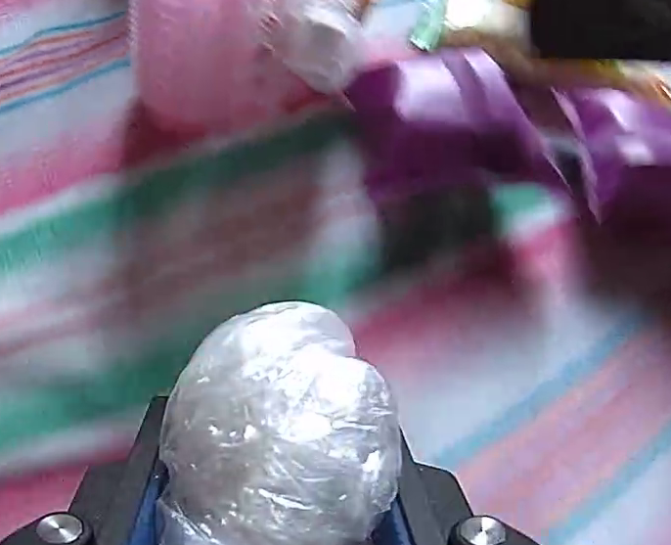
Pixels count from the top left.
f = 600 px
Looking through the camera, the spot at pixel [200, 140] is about 168 millimeters away.
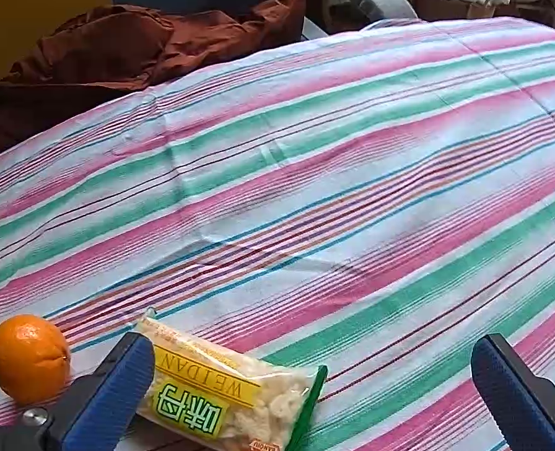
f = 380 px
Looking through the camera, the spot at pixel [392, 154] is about 267 millimeters away.
